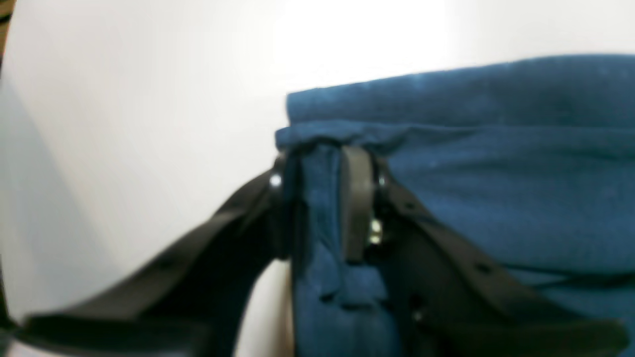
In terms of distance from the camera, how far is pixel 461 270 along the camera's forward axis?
0.196 ft

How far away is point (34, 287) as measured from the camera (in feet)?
0.576

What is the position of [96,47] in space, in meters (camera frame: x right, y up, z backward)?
(-0.139, 0.082, -0.163)

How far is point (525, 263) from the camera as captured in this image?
0.103m

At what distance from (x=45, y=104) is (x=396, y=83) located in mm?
220

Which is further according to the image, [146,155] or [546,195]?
[146,155]

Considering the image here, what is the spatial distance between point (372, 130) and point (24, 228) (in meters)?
0.237

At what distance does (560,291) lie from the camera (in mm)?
104

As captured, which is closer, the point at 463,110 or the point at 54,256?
the point at 463,110

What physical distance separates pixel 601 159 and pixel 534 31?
5.6 centimetres

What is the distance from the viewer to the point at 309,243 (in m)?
0.119

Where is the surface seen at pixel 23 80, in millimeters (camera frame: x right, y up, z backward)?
(-203, 68, -177)

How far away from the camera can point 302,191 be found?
0.387 feet

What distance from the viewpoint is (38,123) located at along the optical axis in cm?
17.4

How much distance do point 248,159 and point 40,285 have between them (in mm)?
172

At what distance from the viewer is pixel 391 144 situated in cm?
11.3

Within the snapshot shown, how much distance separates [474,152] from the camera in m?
0.107

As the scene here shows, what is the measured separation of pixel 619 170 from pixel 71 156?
0.915ft

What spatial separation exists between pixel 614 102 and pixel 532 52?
0.034 meters

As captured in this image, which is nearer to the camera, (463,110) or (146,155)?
(463,110)

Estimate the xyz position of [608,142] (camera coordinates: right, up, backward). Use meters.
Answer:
(0.106, 0.014, -0.098)
